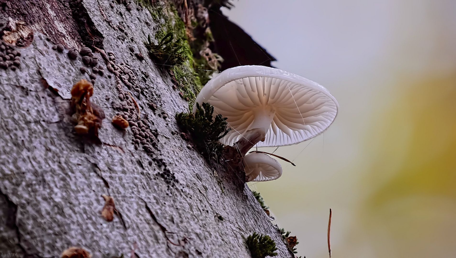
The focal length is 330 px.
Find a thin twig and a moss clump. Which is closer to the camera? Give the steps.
Thin twig: pixel (274, 155), depth ≈ 14.7 cm
Moss clump: pixel (204, 129), depth ≈ 11.6 cm
Comparison: 11.6 < 14.7
Closer to the camera: moss clump
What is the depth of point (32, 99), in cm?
7.8
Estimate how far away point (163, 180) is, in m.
0.091
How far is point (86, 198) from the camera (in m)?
0.073
